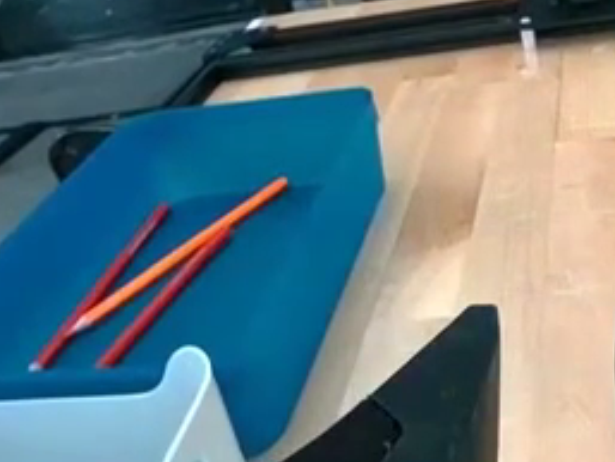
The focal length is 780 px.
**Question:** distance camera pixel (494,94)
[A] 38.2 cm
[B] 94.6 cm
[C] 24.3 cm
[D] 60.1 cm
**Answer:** D

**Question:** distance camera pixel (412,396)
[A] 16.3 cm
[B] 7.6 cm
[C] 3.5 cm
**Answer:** B

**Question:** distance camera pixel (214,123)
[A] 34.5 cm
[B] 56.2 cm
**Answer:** B

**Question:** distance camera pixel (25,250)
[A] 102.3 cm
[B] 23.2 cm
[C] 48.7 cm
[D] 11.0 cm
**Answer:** C

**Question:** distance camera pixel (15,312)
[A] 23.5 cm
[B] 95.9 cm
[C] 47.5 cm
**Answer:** C

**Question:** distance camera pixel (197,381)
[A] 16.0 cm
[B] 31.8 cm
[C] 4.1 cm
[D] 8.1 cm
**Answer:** B

